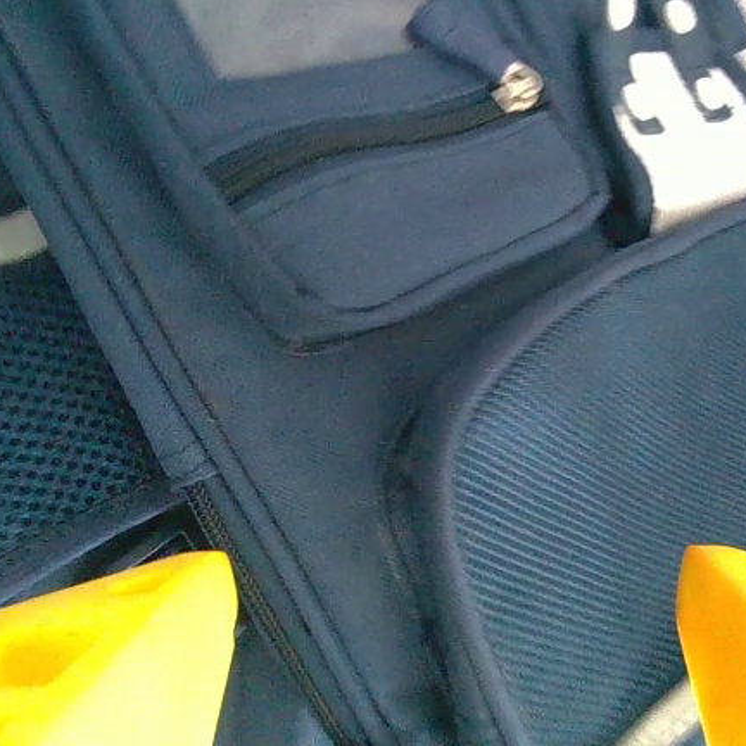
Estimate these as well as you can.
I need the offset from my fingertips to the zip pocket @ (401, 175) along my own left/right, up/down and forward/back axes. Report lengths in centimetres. 1.0 centimetres to the left / 3.4 centimetres up / 9.2 centimetres forward
